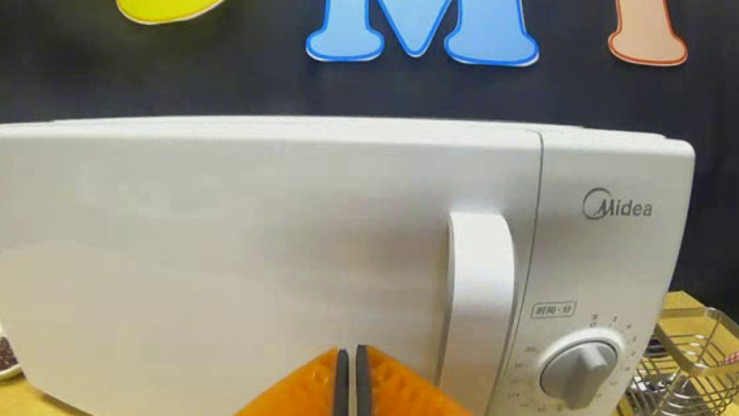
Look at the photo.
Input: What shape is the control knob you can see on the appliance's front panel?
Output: Round, with a raised grip
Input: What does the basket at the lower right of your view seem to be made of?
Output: Metal wire
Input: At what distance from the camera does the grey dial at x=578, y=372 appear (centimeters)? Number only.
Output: 14.9
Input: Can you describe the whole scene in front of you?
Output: A white Midea microwave with its door closed fills most of the view, with a vertical handle and a dial on the right. Behind it is a dark wall with colourful cut-out letters, and a wire basket sits at the lower right. The orange and black tips of your gripper show at the bottom edge.
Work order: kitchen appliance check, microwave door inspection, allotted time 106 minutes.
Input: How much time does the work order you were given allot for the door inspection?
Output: The work order allots 106 minutes for the door inspection.
